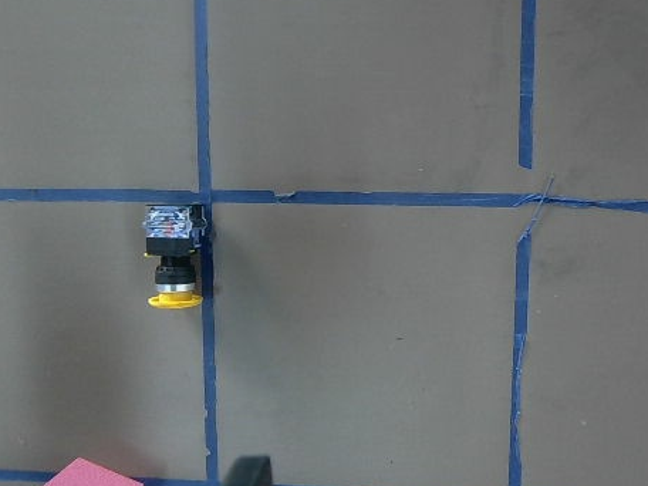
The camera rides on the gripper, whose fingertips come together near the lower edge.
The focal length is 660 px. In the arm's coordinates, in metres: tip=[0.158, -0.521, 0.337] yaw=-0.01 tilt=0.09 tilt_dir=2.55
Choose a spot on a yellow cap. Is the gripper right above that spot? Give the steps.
Yellow cap: at (166, 300)
Where the gripper would land: (473, 282)
Offset right in the image ~ -0.225 m
Offset up in the image ~ -0.006 m
Image right, in the arm's axes = (cos(yaw), sin(yaw)) = (cos(-0.01), sin(-0.01)) = (1.000, -0.010)
Image up, in the arm's axes = (-sin(yaw), cos(yaw)) = (0.010, 1.000)
Move = offset right * image right + offset up * image up = -0.225 * (1.000, -0.010) + (-0.006) * (0.010, 1.000) = (-0.225, -0.004) m
Target = tip + move = (0.158, -0.521) + (-0.225, -0.004) = (-0.067, -0.525) m
Length of the move = sqrt((-0.225)**2 + (-0.004)**2) = 0.225 m
Lined up (within 0.02 m)? 0.225 >= 0.02, so no
